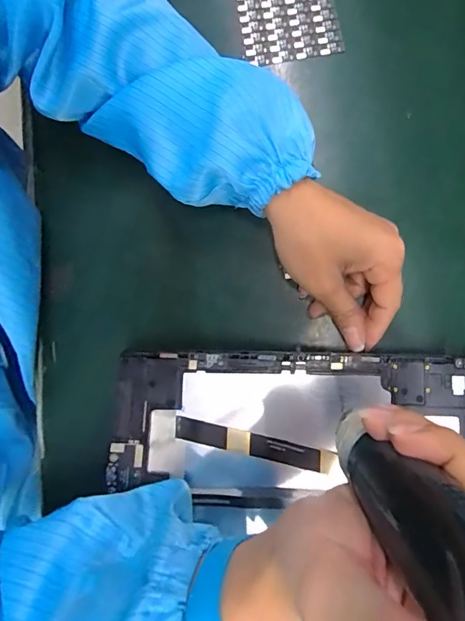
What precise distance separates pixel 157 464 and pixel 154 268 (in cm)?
13.1

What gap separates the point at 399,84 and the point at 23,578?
0.42m

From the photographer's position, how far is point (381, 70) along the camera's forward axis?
0.33 meters

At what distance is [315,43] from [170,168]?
16.8 cm

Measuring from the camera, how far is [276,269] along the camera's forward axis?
0.30 meters

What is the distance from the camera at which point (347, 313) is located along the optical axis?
263mm

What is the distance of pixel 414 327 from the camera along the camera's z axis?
0.960ft

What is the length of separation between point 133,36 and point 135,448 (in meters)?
0.26

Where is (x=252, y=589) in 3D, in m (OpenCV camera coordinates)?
(0.012, 0.107, 0.189)

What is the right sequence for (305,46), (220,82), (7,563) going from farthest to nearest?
(305,46)
(7,563)
(220,82)

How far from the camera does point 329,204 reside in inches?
9.29

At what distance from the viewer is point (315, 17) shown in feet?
0.94

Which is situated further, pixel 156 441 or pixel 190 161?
pixel 156 441

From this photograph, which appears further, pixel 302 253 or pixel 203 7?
pixel 203 7

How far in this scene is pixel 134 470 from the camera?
11.79 inches

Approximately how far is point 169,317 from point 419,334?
0.611 feet

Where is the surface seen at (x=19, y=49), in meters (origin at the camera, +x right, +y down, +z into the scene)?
(-0.136, -0.174, 0.267)

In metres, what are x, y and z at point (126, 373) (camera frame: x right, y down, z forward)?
(-0.064, 0.035, 0.297)

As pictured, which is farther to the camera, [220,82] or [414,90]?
[414,90]

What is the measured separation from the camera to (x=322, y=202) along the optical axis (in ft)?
0.77

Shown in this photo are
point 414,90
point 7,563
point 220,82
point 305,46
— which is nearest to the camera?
point 220,82

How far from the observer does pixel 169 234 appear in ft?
1.03

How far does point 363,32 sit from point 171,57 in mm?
191
